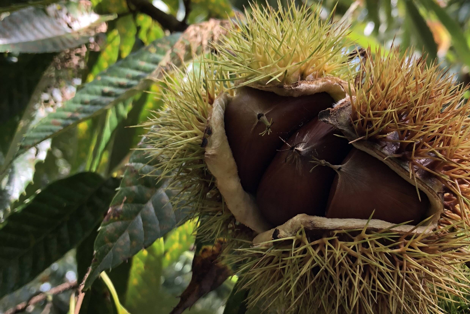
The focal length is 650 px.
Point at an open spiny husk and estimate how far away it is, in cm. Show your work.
Position in the image: (370, 122)
Opposite edges: (214, 48), (446, 294)
Apparent size = √((446 - 214)² + (294 - 48)²) = 338 px
Physical size ≈ 9.0 cm
Depth = focal length × physical size / apparent size = 650 × 9.0 / 338 = 17.3 cm
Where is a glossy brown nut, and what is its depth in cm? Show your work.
Position in the image: (301, 173)
Opposite edges: (269, 222), (332, 127)
Apparent size = √((332 - 269)² + (222 - 127)²) = 114 px
Physical size ≈ 3.1 cm
Depth = focal length × physical size / apparent size = 650 × 3.1 / 114 = 17.7 cm
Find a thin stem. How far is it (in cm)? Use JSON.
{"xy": [137, 1], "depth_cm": 28.1}
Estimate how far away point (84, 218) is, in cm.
25.4
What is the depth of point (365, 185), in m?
0.170
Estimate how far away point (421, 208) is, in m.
0.173
